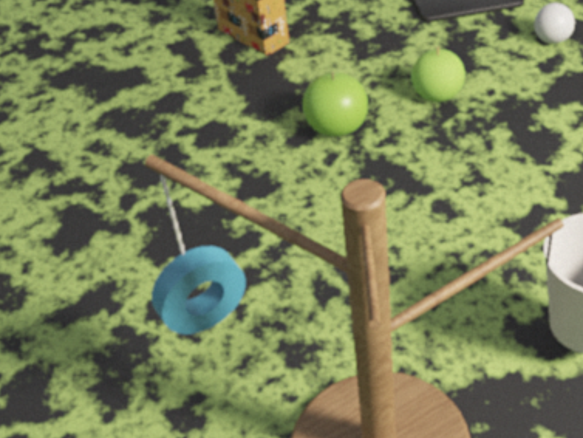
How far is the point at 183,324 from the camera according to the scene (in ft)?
2.23

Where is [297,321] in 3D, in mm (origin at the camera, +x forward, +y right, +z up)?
(824, 6, -93)

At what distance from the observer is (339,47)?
1132mm

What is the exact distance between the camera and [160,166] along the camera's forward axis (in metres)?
0.60

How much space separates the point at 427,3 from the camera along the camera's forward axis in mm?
1170

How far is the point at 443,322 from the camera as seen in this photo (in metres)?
0.80

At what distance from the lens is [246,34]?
113.9 centimetres

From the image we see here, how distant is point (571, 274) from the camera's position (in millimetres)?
745

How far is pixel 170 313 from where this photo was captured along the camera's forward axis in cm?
66.5
